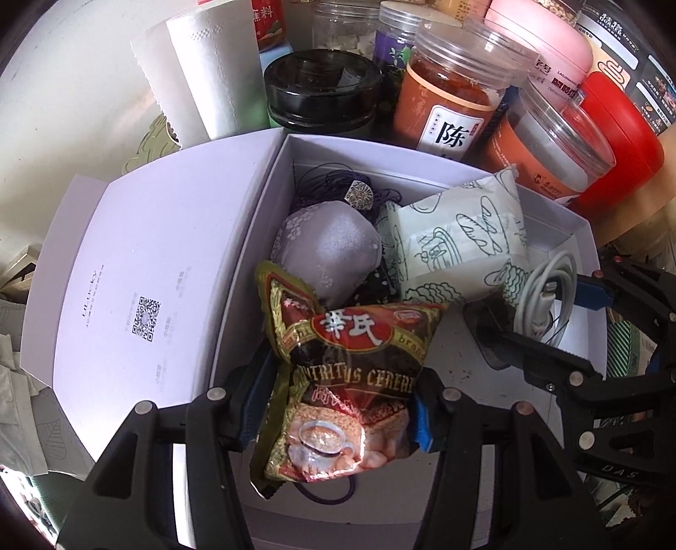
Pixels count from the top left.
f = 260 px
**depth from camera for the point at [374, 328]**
9.0 centimetres.

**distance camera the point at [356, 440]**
7.2 centimetres.

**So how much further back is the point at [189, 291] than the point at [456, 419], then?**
4.2 centimetres.

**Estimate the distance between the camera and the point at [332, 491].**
12.9 centimetres.

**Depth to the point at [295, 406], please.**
8.7 centimetres.

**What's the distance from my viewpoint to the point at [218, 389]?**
7.8 centimetres.

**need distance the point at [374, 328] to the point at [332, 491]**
13.3 centimetres.

